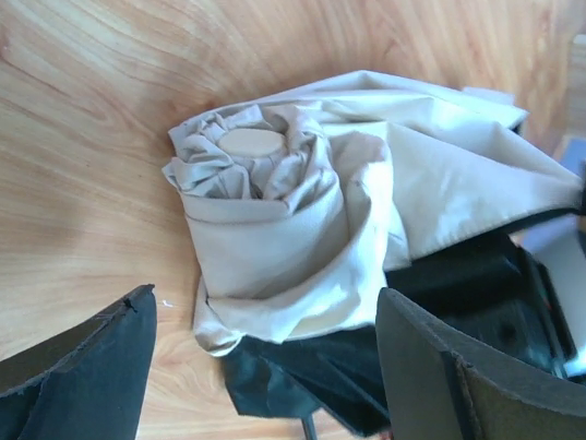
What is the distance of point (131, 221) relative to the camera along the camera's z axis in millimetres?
172

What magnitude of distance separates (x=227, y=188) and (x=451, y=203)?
0.337ft

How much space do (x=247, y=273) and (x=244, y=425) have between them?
0.16 meters

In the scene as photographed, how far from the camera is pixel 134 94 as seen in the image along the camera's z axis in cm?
15.7

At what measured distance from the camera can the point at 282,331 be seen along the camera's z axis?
0.17 m

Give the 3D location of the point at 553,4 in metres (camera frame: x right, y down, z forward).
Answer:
(0.248, -0.205, 0.467)

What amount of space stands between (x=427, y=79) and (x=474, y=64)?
7.6 centimetres

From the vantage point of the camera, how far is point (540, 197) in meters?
0.20

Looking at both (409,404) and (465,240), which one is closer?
(409,404)

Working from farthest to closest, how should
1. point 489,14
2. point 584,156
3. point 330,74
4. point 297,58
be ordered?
1. point 584,156
2. point 489,14
3. point 330,74
4. point 297,58

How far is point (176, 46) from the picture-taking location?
16.4cm

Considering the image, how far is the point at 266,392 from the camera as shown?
0.749 feet

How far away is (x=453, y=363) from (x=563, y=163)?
801mm

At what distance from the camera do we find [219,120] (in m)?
0.18

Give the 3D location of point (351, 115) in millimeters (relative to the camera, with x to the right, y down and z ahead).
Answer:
(26, -46, 213)

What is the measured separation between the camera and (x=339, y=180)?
17.1cm

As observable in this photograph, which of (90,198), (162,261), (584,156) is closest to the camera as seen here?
(90,198)

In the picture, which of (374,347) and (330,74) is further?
(330,74)

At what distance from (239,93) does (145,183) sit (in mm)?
54

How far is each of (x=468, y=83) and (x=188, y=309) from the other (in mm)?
284

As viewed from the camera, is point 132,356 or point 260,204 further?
point 260,204

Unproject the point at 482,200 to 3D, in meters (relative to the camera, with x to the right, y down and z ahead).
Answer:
(0.081, -0.008, 0.207)

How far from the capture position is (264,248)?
164 millimetres
